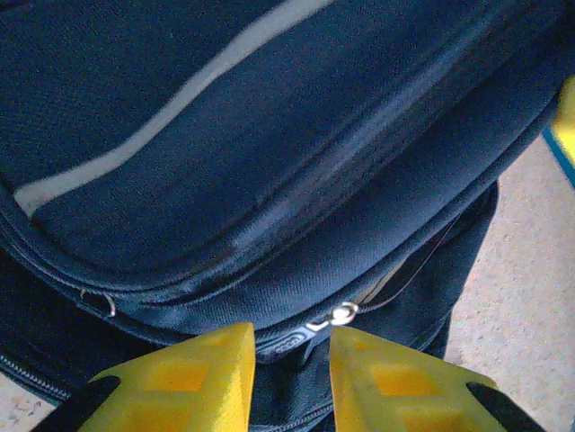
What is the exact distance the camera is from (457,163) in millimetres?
107

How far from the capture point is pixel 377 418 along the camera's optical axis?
53mm

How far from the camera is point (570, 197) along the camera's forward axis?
45.9 centimetres

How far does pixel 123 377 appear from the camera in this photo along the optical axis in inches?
2.51

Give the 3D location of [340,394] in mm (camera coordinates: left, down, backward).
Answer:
(-12, 40, -78)

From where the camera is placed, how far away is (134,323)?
11.2 cm

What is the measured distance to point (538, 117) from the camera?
0.106 metres

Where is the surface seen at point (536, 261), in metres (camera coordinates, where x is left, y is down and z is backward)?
(-0.283, 0.052, -0.392)

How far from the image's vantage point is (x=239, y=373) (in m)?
0.071

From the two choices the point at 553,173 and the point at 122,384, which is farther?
the point at 553,173

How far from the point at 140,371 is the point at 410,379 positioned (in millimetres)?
53

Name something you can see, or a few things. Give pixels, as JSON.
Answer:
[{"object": "shiny zip ring", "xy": [341, 314]}]

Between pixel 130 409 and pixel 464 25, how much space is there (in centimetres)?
12.6

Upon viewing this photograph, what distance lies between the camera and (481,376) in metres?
0.064

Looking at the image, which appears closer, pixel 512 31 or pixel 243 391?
pixel 243 391

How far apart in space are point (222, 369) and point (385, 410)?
31 mm

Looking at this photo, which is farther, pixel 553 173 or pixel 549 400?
pixel 553 173

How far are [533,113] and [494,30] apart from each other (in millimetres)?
28
